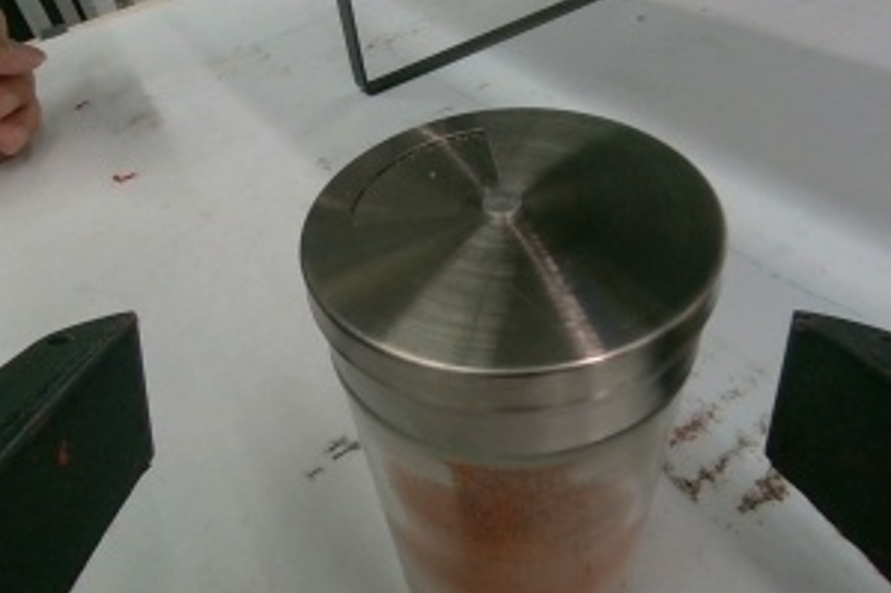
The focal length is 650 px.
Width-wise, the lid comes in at 4 centimetres.
